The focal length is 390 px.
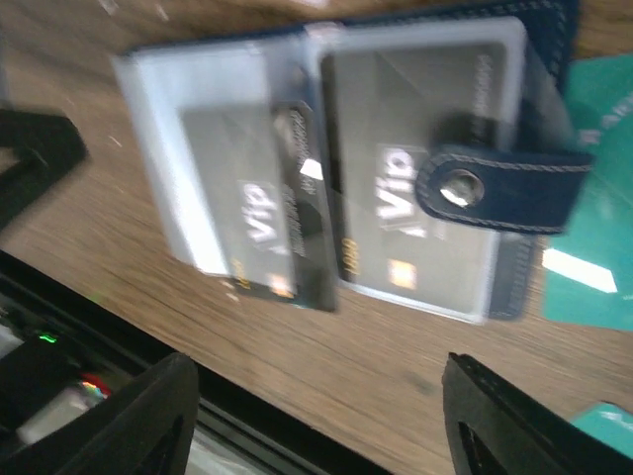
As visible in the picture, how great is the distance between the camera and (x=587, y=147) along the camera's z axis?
10.5 centimetres

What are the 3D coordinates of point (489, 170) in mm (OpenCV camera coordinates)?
(45, -17, 99)

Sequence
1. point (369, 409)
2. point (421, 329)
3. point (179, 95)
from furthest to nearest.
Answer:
point (369, 409) > point (421, 329) > point (179, 95)

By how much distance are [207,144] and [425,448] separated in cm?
19.0

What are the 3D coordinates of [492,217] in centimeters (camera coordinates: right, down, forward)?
(4.8, -0.5, 10.4)

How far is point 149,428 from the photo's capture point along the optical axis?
72 mm

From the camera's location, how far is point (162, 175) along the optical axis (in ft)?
0.535

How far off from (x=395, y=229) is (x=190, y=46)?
0.306 ft

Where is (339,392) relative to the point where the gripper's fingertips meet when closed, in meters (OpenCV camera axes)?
(0.013, 0.052, 0.120)

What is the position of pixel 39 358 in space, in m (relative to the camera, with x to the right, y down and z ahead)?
(-0.231, 0.102, 0.320)

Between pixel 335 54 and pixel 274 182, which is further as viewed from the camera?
pixel 274 182

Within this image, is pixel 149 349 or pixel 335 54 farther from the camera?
pixel 149 349

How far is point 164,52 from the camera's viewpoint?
0.131 m

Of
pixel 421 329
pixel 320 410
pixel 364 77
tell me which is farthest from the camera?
pixel 320 410

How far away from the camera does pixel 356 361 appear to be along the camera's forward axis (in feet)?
0.641

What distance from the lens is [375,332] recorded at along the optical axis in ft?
0.588

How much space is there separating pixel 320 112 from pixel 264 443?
258 millimetres

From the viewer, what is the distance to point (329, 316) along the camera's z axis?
187 millimetres

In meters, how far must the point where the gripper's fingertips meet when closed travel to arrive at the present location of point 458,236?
0.063

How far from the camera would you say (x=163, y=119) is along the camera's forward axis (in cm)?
14.6

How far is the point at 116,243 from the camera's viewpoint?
0.240 m

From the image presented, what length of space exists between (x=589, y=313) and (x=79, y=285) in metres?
0.320

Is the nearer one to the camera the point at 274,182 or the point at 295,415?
the point at 274,182

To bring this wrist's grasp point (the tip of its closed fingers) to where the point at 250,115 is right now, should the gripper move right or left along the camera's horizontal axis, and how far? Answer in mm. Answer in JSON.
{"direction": "left", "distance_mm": 23}

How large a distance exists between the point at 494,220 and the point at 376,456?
18.9 centimetres

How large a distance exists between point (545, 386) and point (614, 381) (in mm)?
23

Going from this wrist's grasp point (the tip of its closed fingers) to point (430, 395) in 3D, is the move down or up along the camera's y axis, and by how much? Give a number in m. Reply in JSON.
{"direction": "down", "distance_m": 0.041}
